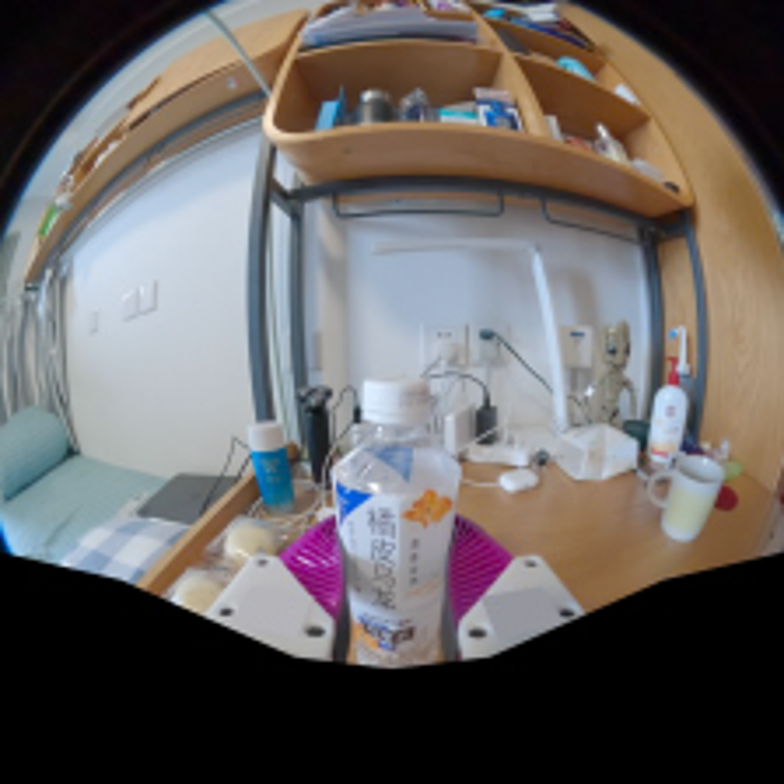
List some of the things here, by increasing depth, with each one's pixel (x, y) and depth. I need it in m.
blue bottle: [267, 446]; 0.344 m
white tissue pack: [593, 449]; 0.387 m
white computer mouse: [512, 481]; 0.398 m
black electric shaver: [313, 400]; 0.420 m
white power strip: [477, 453]; 0.515 m

